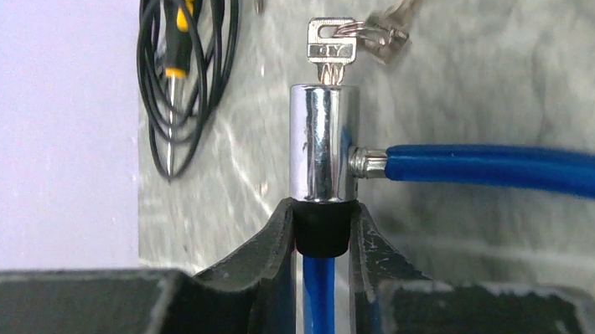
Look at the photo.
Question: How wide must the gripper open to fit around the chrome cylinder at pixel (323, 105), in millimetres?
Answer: That'd be about 23 millimetres.

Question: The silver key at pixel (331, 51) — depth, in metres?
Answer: That's 0.126 metres.

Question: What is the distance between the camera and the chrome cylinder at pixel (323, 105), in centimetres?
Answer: It's about 11.8 centimetres away.

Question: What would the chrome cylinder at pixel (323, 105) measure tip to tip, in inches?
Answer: Probably 1.5 inches.

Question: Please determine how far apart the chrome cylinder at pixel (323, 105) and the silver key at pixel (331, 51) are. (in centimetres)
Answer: ~2.2 centimetres

